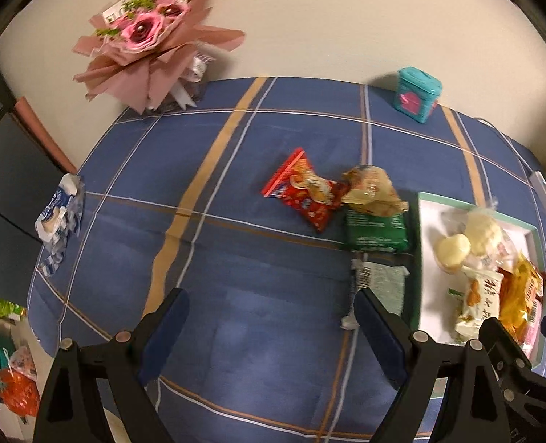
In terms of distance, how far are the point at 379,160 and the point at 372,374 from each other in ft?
0.889

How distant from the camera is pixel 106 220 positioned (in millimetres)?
300

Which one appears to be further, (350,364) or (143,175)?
(143,175)

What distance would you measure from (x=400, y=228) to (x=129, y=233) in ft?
1.160

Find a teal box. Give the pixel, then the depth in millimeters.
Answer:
(418,95), 282 millimeters

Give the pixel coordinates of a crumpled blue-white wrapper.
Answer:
(59, 213)

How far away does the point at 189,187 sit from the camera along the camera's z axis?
30.2 cm

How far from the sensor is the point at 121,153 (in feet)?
1.256

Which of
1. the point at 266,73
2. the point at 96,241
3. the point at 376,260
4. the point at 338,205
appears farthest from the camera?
the point at 266,73

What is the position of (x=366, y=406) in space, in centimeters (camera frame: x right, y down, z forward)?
(9.5, 18.2, 14.9)

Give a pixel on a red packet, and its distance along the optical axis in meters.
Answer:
(303, 192), 0.241 meters

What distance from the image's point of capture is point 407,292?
0.200 meters

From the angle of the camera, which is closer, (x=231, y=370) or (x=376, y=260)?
(x=231, y=370)

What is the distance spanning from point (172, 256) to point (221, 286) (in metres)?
0.077

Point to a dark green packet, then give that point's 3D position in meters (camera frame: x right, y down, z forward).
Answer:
(376,230), at (0.108, 0.009, 0.215)

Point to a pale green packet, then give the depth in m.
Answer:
(380, 288), 0.186 m

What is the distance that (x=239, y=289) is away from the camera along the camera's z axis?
8.91 inches

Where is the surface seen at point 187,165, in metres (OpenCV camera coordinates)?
(-0.132, -0.088, 0.324)

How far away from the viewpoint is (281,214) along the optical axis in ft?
0.864

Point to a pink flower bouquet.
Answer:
[151, 41]

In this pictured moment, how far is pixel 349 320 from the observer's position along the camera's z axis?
184mm

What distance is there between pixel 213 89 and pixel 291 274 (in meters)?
0.450

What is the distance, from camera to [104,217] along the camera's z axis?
0.304 m
